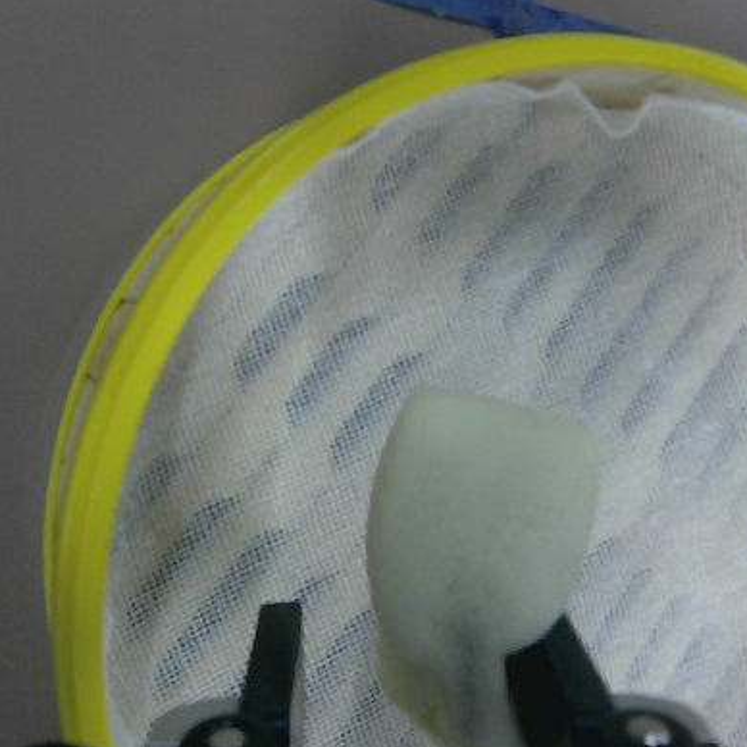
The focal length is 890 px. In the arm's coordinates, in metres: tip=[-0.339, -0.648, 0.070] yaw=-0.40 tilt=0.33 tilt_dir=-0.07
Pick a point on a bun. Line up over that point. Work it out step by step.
Bun: pixel (482, 526)
Where the gripper would land: (411, 655)
Error right in the image ≈ 0.010 m
Error up in the image ≈ 0.025 m
Image right, in the arm's axes = (cos(yaw), sin(yaw)) = (cos(-0.40), sin(-0.40)) = (0.921, -0.389)
Image up, in the arm's axes = (-sin(yaw), cos(yaw)) = (0.389, 0.921)
Move = error right × image right + error up × image up = 0.010 × (0.921, -0.389) + 0.025 × (0.389, 0.921) = (0.019, 0.019) m
Target = tip + move = (-0.339, -0.648) + (0.019, 0.019) = (-0.320, -0.629) m
Distance to move = √(0.019² + 0.019²) = 0.027 m
Lined up to begin with (within 0.02 m)? 0.027 ≥ 0.02, so no
